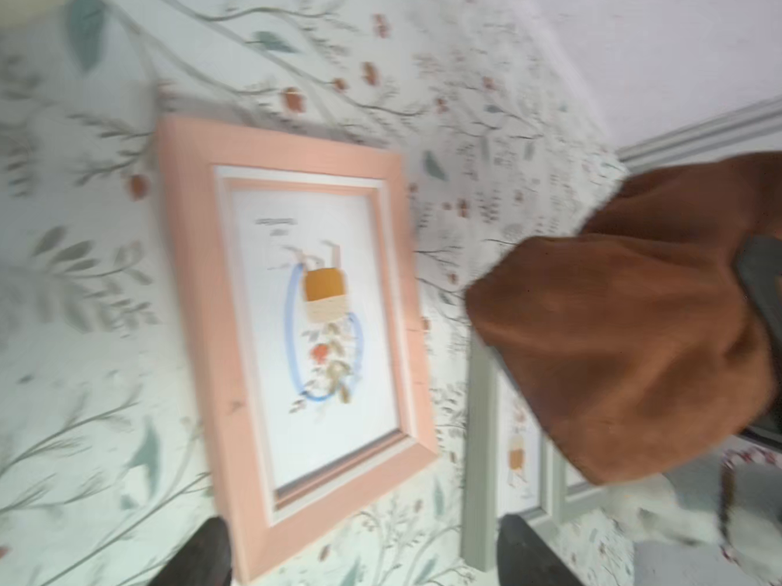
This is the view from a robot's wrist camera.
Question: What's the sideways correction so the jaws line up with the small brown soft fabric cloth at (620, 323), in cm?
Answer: right: 9.0 cm

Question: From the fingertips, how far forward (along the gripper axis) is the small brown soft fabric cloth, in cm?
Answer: 6.3 cm

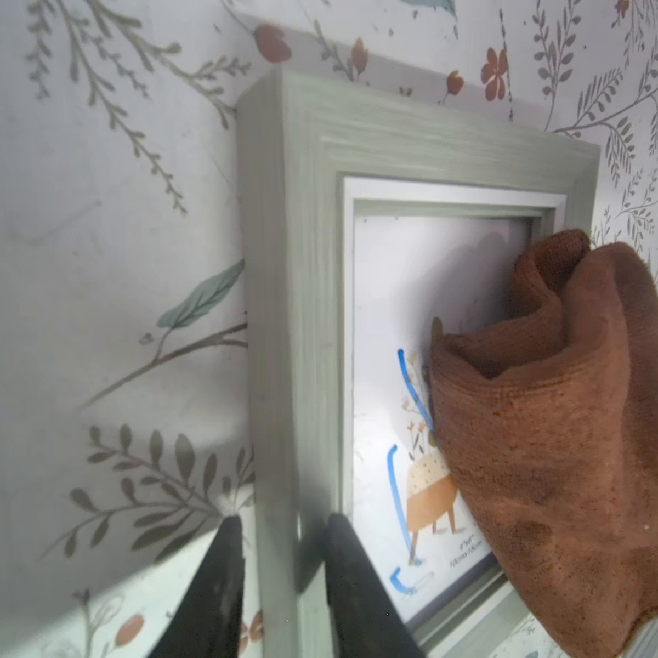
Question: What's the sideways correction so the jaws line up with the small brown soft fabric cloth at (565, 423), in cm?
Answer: right: 7.9 cm

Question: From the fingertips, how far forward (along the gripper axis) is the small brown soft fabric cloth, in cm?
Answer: 2.1 cm

